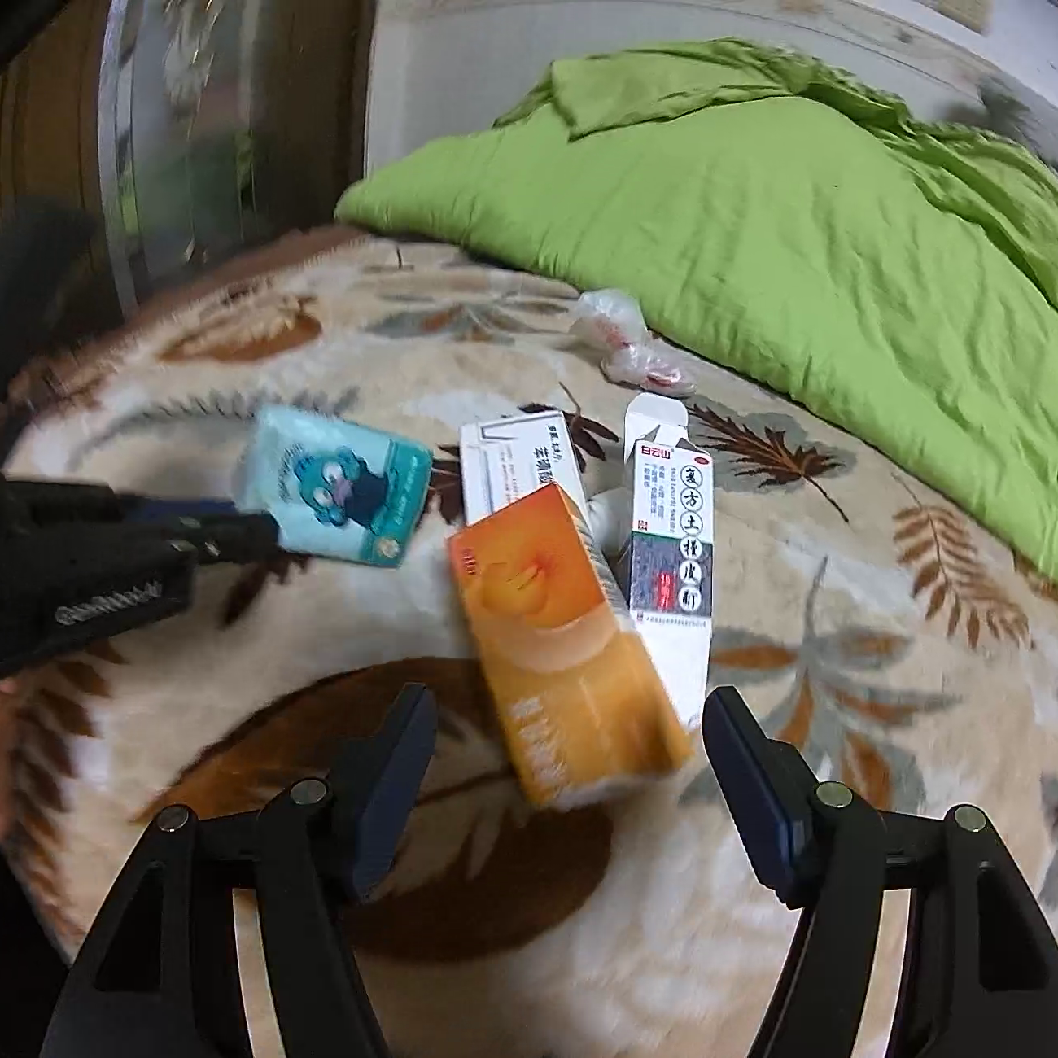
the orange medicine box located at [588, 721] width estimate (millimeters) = 50
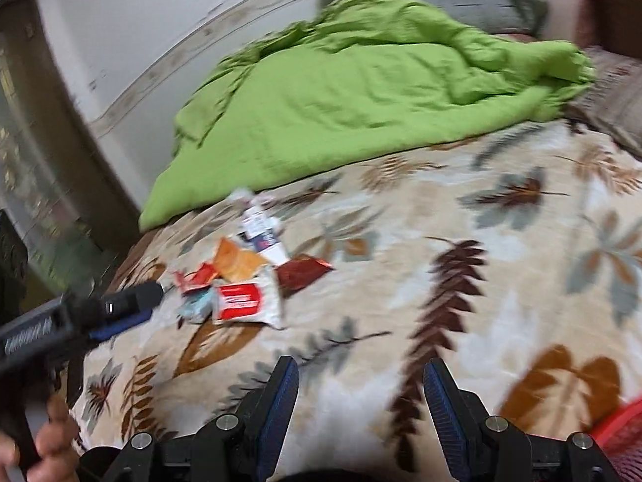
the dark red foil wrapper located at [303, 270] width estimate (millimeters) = 38
